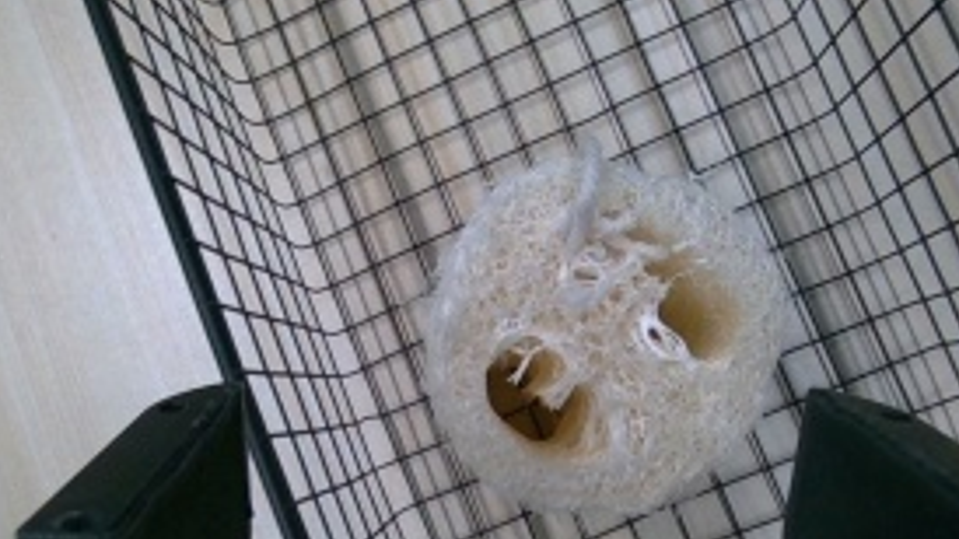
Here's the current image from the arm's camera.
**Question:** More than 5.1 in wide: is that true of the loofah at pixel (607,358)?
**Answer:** no

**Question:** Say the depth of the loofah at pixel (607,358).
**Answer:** The depth is 130 mm.

